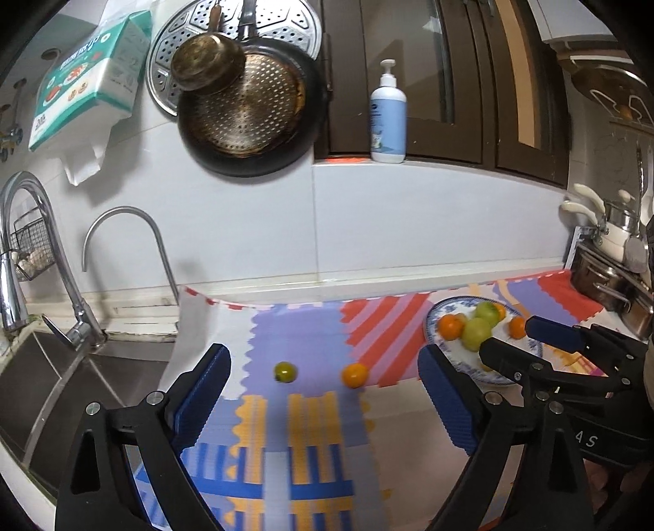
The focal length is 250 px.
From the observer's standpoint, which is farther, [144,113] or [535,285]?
[535,285]

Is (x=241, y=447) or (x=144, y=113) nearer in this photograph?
(x=241, y=447)

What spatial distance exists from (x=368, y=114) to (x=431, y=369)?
436 millimetres

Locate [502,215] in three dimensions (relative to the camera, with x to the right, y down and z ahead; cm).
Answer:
(37.1, -12.9, 41.7)

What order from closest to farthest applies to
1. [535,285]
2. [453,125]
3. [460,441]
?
[460,441]
[453,125]
[535,285]

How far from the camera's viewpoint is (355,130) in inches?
15.36

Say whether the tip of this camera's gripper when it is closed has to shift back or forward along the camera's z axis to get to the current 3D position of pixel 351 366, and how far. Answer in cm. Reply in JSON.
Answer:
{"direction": "forward", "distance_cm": 16.2}

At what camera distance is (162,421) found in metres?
0.06

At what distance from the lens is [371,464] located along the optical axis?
19.9cm

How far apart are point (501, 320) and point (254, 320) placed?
44.1cm

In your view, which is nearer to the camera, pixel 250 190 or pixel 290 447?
pixel 290 447

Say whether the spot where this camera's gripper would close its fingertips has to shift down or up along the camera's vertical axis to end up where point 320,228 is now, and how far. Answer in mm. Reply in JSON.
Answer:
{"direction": "up", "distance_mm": 115}

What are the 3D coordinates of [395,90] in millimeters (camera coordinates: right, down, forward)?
(114, -300, 309)

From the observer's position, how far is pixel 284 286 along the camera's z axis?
1.443 ft

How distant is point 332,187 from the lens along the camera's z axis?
1.224 ft

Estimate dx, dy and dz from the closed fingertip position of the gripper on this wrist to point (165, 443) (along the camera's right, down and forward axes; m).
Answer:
(-0.044, 0.011, -0.083)

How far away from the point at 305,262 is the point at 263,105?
263mm

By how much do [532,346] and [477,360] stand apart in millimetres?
120

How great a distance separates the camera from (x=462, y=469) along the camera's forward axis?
172 mm

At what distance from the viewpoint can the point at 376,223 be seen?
0.41m

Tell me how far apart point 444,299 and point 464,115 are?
15.14 inches

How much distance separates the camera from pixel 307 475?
19.1cm

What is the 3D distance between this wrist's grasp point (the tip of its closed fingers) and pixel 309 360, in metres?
0.23

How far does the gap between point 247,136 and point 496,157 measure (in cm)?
51.7

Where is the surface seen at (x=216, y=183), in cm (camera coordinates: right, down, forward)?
(-16.9, -14.9, 35.0)

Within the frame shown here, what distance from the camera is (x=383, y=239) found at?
42.3 centimetres

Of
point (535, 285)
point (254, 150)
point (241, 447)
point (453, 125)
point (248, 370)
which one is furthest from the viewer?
point (535, 285)
